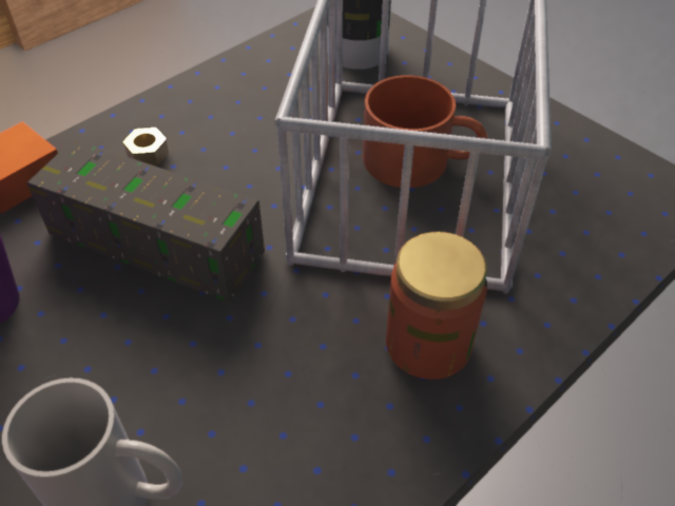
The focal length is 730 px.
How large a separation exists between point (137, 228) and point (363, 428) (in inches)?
10.19

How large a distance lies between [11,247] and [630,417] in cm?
138.8

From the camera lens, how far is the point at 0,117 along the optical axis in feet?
7.614

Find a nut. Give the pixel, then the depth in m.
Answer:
(147,146), 0.798 m

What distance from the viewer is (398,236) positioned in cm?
63.5

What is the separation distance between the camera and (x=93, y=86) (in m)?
2.427

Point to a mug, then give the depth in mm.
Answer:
[69,436], 522 mm

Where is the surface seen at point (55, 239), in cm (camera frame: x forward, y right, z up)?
(71.0, -27.4, 1.3)

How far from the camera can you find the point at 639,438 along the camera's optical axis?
1.596 metres

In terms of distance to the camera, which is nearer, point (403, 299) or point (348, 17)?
point (403, 299)

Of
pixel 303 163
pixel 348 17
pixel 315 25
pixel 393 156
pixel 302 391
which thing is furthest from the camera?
pixel 348 17

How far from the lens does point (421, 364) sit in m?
0.587

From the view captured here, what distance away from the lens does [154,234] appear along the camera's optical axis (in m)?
0.632

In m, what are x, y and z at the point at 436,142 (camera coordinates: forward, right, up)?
(0.548, 0.074, 0.083)

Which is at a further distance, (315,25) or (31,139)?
(31,139)

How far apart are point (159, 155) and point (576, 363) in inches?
18.35

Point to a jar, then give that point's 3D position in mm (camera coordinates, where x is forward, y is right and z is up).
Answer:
[435,305], at (531, 71, -38)

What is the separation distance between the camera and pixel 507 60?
253.0 cm

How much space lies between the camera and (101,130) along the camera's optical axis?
0.819m

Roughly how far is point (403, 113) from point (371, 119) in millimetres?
86
